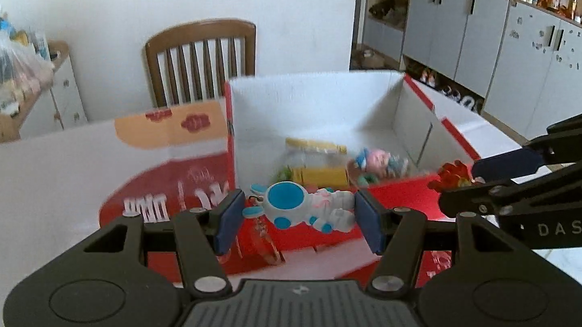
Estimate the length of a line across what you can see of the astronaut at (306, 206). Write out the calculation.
Real span ≈ 4.6 cm
Edges: (260, 203), (353, 210)
Span in the image = √((353 - 260)² + (210 - 203)²) = 93 px
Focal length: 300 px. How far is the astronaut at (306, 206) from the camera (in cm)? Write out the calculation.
Depth = focal length · real span / span in the image = 300 · 4.6 / 93 = 14.8 cm
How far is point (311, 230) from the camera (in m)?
0.297
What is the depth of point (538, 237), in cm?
8.5
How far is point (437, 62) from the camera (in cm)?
236.2
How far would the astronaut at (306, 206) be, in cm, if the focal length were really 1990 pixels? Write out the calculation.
Depth = focal length · real span / span in the image = 1990 · 4.6 / 93 = 98.4 cm
